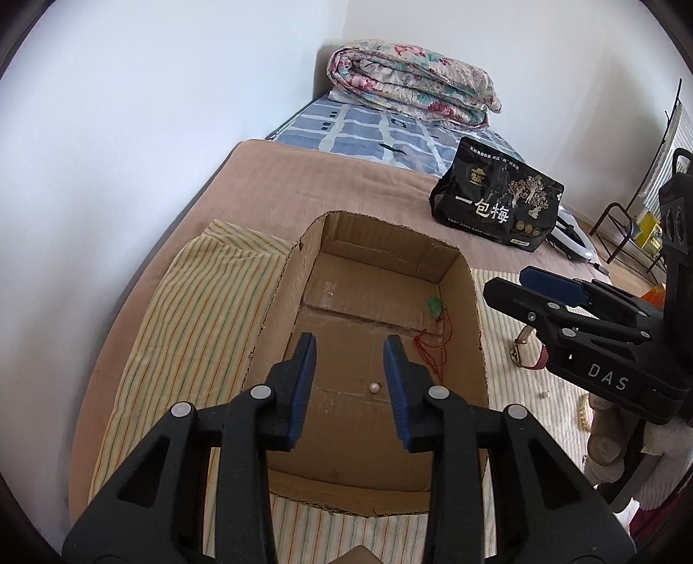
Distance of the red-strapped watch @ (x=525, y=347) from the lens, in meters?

0.279

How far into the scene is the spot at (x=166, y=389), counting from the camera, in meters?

0.187

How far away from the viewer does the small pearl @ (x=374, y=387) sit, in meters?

0.225

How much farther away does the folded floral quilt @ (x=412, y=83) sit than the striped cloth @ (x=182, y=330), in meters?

0.599

